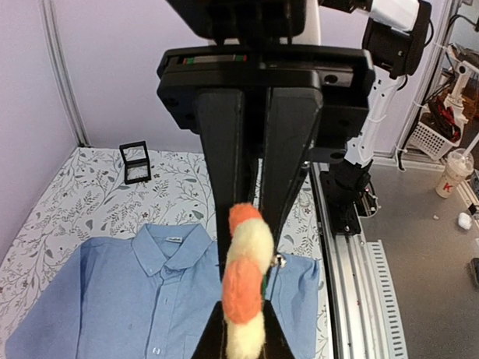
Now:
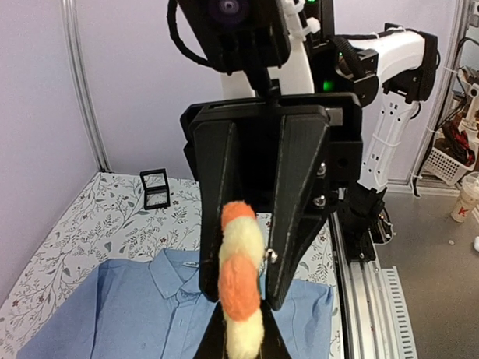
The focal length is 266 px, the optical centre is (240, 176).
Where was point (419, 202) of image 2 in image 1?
[404, 176]
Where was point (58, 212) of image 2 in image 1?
[38, 191]
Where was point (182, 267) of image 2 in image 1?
[165, 243]
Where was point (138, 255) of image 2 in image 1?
[120, 232]
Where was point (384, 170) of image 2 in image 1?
[368, 145]
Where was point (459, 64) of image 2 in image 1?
[449, 40]
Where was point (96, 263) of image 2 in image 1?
[78, 242]
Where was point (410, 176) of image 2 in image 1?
[395, 149]
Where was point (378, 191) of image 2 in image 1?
[362, 165]
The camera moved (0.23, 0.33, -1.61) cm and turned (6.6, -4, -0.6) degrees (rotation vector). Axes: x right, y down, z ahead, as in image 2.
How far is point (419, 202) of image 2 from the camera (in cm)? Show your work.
Same point in image 1: (404, 176)
Lens distortion: too large to triangulate
Estimated depth ≈ 66.7 cm
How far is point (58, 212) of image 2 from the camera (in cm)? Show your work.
Same point in image 1: (38, 191)
Lens distortion: too large to triangulate
Estimated depth ≈ 63.3 cm
